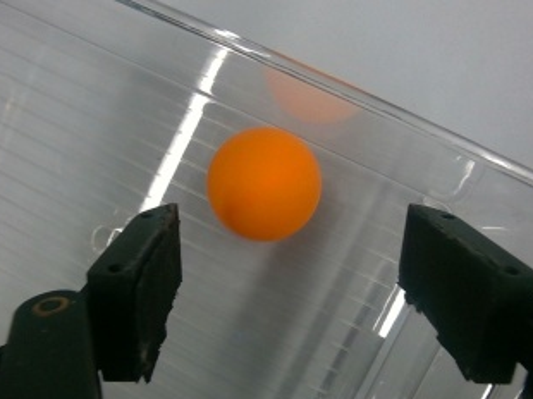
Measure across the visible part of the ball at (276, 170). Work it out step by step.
Real size ≈ 4.0 cm
Opposite edges: (224, 224), (305, 142)
Apparent size = √((305 − 224)² + (224 − 142)²) = 115 px
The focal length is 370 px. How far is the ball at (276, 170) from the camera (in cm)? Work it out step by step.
Depth = focal length × real size ÷ apparent size = 370 × 4.0 ÷ 115 = 12.9 cm
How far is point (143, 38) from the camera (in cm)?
16.5
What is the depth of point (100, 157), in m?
0.17
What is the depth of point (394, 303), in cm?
15.6
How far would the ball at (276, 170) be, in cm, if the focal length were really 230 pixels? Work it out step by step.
Depth = focal length × real size ÷ apparent size = 230 × 4.0 ÷ 115 = 8.0 cm
